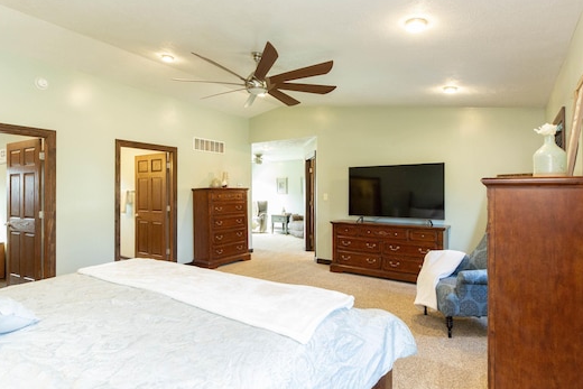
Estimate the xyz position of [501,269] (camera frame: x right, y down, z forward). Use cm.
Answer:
(97, 35, 167)

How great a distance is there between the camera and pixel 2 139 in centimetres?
529

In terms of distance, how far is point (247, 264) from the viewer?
6.14 m

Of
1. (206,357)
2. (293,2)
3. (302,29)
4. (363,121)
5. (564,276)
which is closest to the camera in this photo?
(206,357)

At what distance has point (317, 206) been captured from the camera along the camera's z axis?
6.29 m

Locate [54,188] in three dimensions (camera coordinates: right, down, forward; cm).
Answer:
(-282, -7, 391)

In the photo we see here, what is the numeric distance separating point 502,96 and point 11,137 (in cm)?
682

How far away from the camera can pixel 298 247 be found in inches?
322

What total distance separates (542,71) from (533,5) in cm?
141

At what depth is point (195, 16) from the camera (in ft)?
8.79

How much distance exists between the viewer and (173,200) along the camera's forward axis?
550 centimetres

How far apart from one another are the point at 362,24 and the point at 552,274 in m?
1.92

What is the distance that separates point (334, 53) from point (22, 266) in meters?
4.43

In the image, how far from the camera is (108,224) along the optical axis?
14.8ft

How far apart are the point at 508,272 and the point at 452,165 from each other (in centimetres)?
375

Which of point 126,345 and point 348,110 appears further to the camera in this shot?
point 348,110

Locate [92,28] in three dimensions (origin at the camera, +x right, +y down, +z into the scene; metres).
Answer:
(-1.90, -1.58, 3.14)

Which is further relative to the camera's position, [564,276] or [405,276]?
[405,276]

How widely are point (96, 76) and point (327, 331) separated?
14.8 feet

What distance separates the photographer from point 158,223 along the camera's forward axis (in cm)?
556

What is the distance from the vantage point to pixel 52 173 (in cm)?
389

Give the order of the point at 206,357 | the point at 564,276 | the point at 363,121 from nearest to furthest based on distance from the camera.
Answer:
the point at 206,357 → the point at 564,276 → the point at 363,121

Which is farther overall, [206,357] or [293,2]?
[293,2]
